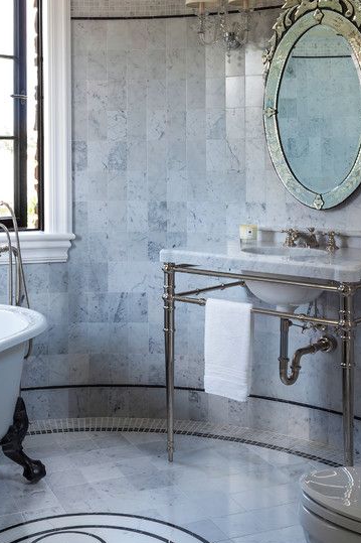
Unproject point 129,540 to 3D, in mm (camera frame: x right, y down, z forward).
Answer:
(-174, 899, 2674)

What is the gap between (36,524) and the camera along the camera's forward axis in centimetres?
279

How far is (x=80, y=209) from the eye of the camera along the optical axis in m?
3.80

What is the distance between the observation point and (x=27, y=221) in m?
3.86

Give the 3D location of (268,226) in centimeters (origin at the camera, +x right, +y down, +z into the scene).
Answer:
(41, -21, 361)

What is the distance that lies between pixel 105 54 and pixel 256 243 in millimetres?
1217

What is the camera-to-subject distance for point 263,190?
3.61m

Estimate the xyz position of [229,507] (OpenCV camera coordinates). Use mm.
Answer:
(181, 867, 2944)

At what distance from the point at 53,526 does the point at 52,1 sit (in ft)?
7.76

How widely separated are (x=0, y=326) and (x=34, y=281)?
559 mm

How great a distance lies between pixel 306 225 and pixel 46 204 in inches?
49.7

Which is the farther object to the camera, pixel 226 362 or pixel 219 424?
pixel 219 424

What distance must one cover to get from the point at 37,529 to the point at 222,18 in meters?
2.36

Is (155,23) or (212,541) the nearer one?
(212,541)

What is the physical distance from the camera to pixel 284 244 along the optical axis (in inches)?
139

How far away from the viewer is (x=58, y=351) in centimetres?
385

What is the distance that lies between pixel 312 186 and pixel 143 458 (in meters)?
1.40

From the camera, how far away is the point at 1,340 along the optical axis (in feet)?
9.19

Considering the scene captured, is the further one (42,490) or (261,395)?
(261,395)

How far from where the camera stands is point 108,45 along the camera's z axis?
12.2ft

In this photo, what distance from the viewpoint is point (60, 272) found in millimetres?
3805
